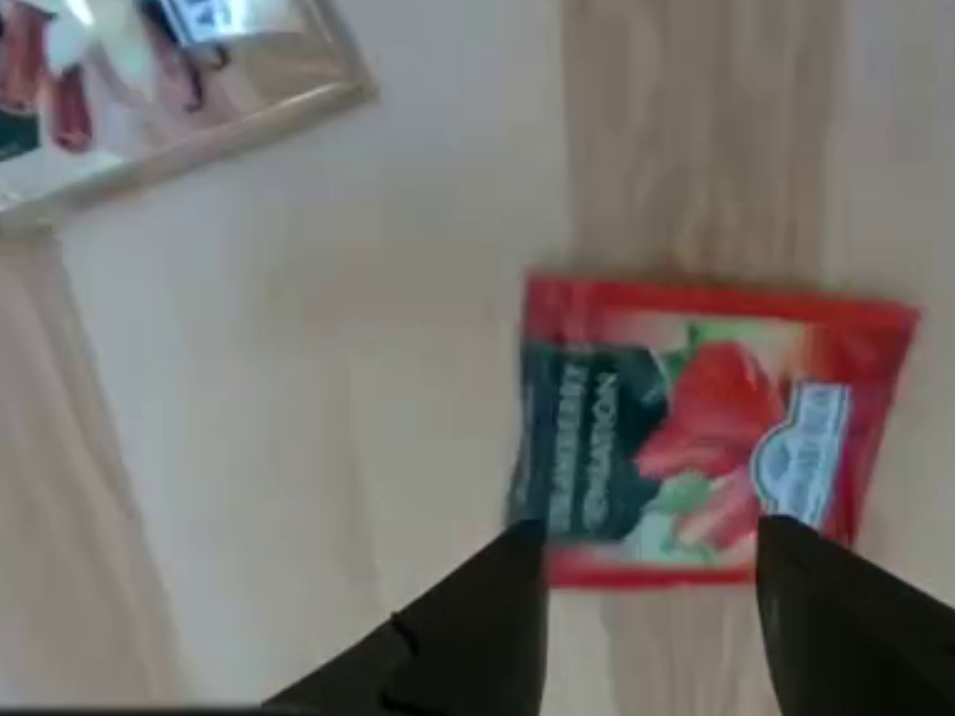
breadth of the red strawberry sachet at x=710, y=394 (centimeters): 7.1
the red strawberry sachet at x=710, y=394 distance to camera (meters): 0.156
